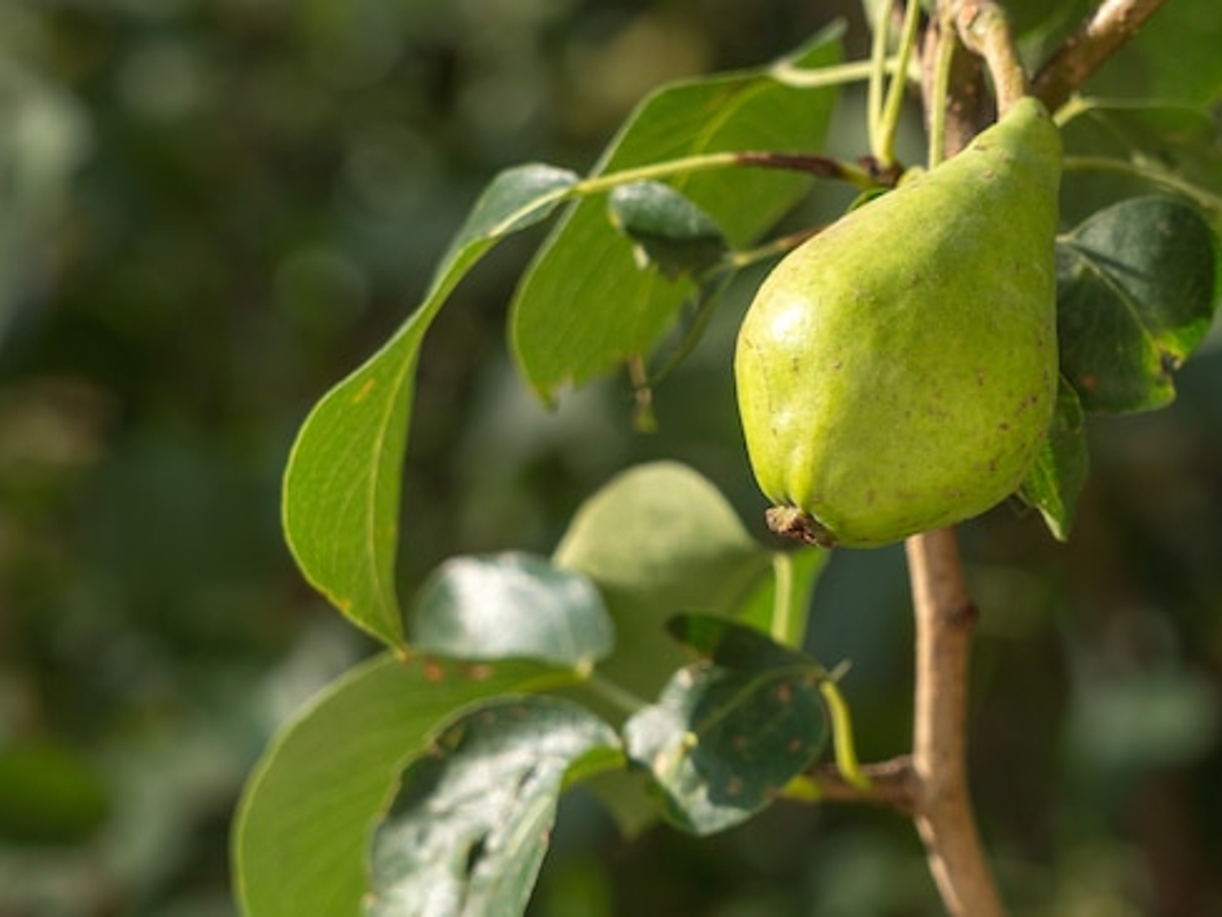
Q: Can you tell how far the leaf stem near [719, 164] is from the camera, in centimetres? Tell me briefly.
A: About 62.7 cm.
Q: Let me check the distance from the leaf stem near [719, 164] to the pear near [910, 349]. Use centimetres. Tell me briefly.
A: ~12.3 cm
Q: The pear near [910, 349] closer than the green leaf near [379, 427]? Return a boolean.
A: True
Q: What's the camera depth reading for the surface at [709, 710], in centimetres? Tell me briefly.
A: Close to 63.2 cm.
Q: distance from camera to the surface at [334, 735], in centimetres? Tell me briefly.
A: Close to 70.5 cm.
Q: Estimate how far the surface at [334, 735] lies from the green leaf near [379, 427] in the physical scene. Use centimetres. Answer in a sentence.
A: It comes to 10.4 cm.
